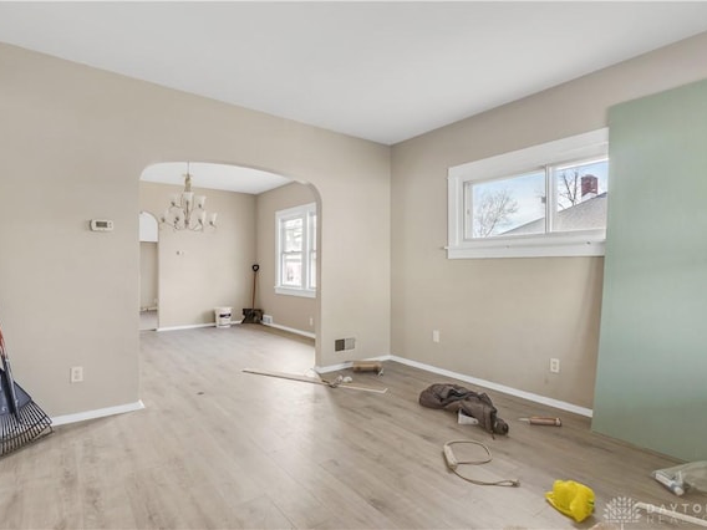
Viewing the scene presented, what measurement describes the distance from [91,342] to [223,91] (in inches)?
93.5

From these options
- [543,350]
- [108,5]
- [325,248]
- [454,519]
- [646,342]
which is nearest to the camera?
[454,519]

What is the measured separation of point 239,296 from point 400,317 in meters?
4.36

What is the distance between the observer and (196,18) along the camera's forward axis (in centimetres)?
237

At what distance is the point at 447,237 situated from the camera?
4280 millimetres

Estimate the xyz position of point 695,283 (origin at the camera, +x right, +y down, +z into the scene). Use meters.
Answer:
(2.17, 0.12, 2.49)

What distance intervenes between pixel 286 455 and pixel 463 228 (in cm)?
290

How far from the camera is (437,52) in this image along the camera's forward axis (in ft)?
9.17

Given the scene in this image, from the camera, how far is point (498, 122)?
149 inches

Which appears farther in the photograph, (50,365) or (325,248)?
(325,248)

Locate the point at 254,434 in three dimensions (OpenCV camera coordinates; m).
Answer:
(-0.72, 1.22, 2.72)

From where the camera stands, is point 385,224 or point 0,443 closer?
point 0,443

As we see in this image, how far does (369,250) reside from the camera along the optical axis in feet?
15.7

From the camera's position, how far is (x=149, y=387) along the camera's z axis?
3.69m

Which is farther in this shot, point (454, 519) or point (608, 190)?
point (608, 190)

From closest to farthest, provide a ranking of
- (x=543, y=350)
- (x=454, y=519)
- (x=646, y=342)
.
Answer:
(x=454, y=519), (x=646, y=342), (x=543, y=350)

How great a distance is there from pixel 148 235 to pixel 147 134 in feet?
19.3

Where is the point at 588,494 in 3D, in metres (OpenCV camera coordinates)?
(1.16, 1.14, 1.91)

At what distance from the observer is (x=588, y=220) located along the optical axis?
3.21 meters

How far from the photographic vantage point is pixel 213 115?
11.5 ft

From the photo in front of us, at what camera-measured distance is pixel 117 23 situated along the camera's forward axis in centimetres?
241

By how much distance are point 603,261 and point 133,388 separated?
3913 millimetres

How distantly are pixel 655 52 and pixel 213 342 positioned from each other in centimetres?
597
